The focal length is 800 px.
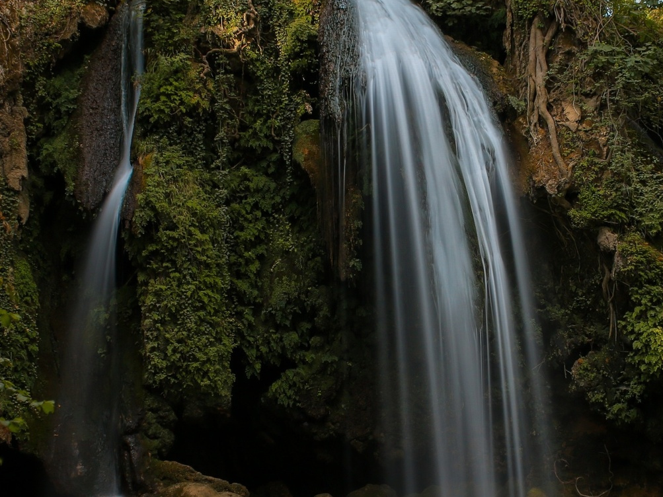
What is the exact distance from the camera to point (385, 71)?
12.6 m

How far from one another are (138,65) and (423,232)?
18.8 ft

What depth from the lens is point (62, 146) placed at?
12.9 metres

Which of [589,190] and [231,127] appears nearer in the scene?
[589,190]

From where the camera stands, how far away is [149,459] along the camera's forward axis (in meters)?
10.9

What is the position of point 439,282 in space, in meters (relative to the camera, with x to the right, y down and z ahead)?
(1.56, 0.49, 11.44)

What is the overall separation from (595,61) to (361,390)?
649 cm

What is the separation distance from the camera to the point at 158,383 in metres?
11.2

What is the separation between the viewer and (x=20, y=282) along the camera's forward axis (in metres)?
11.5

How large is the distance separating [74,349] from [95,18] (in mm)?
5493

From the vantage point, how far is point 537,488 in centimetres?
1153

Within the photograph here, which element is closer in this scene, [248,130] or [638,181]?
[638,181]

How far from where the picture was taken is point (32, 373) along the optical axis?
11.4 m

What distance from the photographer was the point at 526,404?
11795 mm

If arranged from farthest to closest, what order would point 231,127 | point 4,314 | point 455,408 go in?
1. point 231,127
2. point 455,408
3. point 4,314

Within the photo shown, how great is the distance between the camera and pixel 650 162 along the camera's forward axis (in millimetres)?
11864

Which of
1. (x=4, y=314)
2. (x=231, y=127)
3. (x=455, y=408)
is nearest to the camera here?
(x=4, y=314)

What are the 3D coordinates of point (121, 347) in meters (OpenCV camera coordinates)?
(-3.00, 1.46, 12.19)

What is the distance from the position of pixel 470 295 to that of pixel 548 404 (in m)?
2.21

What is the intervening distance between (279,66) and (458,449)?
6.83 m

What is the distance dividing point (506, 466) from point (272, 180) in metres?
5.82

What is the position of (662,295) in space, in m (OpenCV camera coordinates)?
(4.48, 0.63, 10.36)

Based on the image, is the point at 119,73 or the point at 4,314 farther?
the point at 119,73
